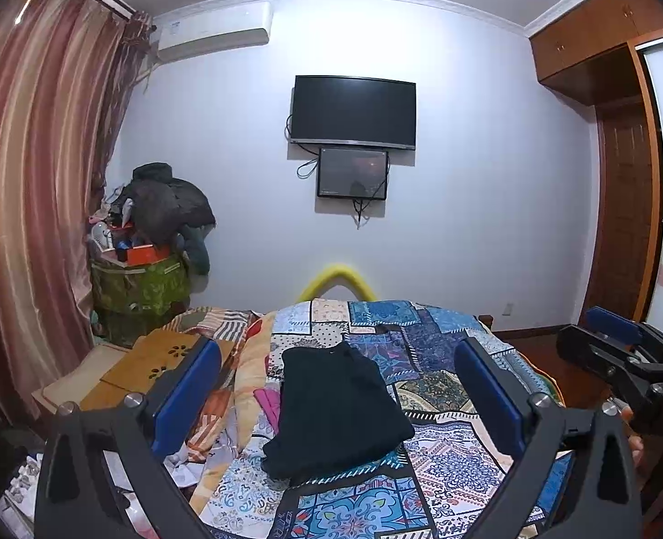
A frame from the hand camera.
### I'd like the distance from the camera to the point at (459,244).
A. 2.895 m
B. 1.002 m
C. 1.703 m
C

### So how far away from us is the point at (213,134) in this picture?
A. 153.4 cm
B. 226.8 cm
A

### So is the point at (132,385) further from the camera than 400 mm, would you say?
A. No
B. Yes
B

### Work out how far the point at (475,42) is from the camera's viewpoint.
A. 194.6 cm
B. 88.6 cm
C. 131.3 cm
C

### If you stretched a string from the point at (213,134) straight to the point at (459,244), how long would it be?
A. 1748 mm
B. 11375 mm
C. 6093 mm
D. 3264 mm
A

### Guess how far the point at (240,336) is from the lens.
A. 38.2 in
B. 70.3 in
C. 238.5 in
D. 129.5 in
A

